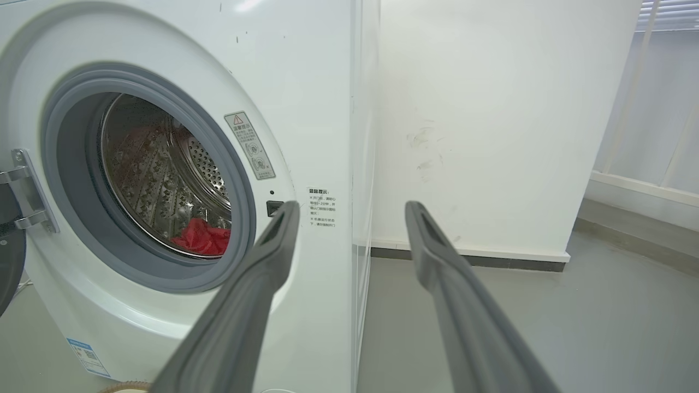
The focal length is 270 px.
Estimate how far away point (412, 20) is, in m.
0.739
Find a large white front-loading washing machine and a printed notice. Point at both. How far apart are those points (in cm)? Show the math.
Large white front-loading washing machine: pixel (188, 115), depth ≈ 30.9 cm
Printed notice: pixel (241, 126), depth ≈ 30.8 cm
Difference across the image ≈ 6.6 cm
Depth difference = 30.9 − 30.8 = 0.1 cm
Distance = √(difference across the image² + depth difference²) = √(6.6² + 0.1²) = 6.6 cm
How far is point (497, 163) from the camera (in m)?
0.845
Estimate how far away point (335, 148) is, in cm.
28.0
